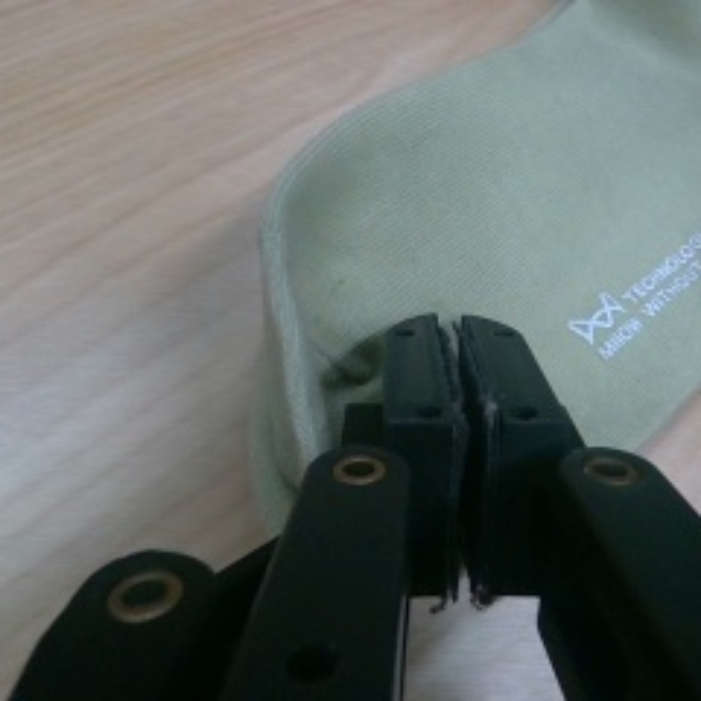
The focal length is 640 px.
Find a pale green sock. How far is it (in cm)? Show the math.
Location: (591, 191)
Edges: (483, 60), (662, 418)
Span in pixels = √((662 − 483)² + (418 − 60)²) = 400 px
Real span ≈ 7.5 cm
Distance = focal length × real span ÷ span in pixels = 640 × 7.5 ÷ 400 = 12.0 cm
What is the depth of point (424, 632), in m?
0.102
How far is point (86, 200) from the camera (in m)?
0.116
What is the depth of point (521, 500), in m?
0.075
